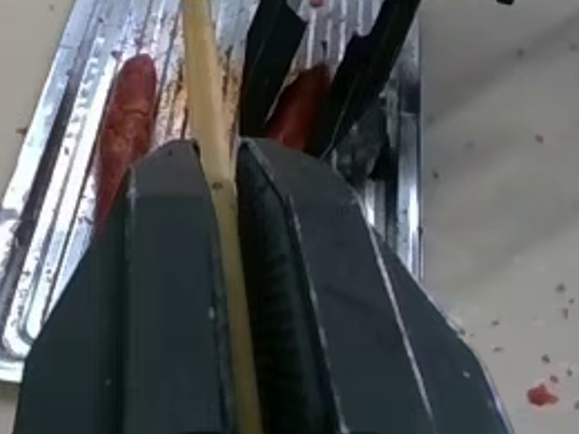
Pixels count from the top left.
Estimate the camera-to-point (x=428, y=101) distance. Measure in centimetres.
33.5 cm
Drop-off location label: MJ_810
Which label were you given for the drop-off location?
The drop-off location label is MJ_810.
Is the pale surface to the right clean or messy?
It's messy, with small crumbs and reddish bits scattered on it.
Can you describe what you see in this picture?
Dark gripper jaws are around a long pale stick above a ridged silvery tray holding reddish, sausage-like pieces, with another dark tool at the top and crumbs scattered on a pale surface.
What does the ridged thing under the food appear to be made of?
It appears to be made of shiny metal, perhaps foil.
